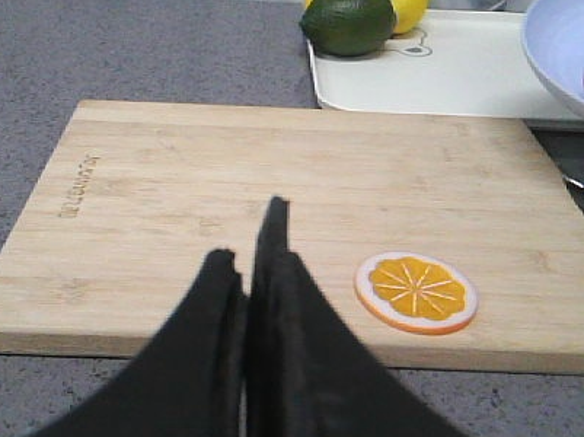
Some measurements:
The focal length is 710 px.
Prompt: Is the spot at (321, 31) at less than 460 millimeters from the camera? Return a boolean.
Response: False

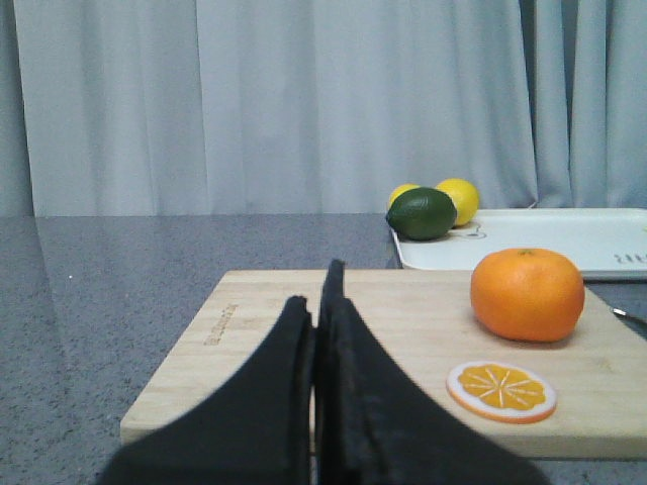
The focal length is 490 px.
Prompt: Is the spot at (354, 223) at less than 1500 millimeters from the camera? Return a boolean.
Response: True

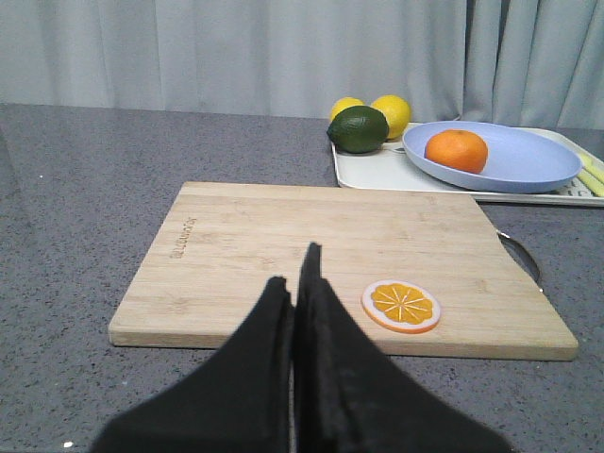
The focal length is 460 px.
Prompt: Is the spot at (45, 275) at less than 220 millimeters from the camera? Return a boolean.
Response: False

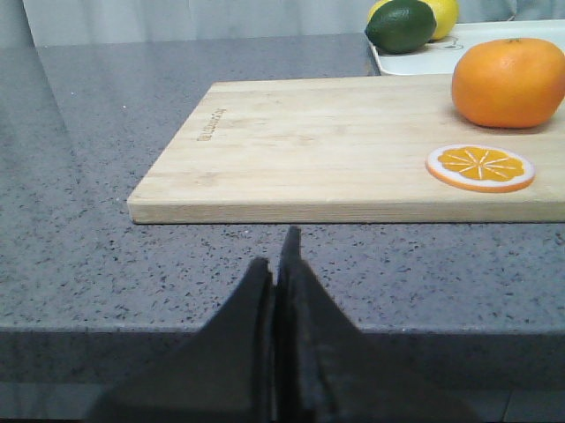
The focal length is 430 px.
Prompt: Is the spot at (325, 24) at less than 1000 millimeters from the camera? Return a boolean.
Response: True

